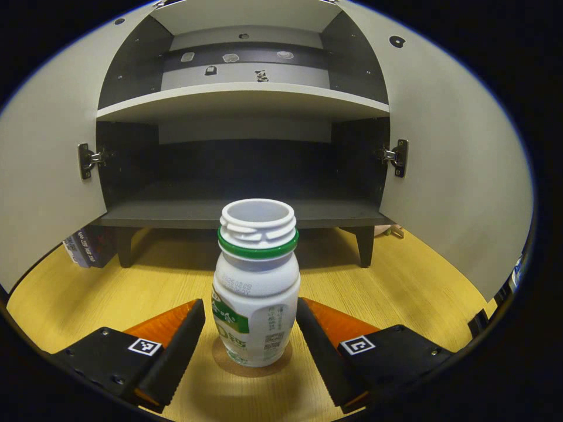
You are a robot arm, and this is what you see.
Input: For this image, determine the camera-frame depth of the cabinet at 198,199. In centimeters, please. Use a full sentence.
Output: The estimated depth of the cabinet at 198,199 from the camera is 28.9 cm.
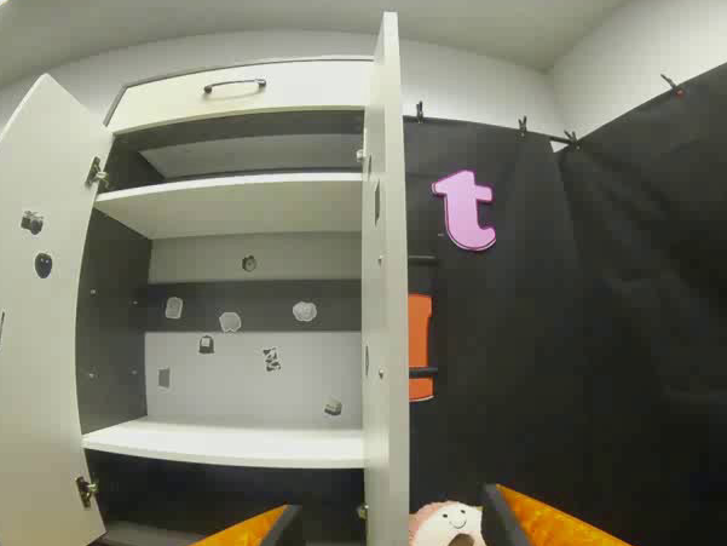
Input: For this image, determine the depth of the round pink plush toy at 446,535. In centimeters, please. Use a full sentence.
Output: The estimated depth of the round pink plush toy at 446,535 from the camera is 57.4 cm.
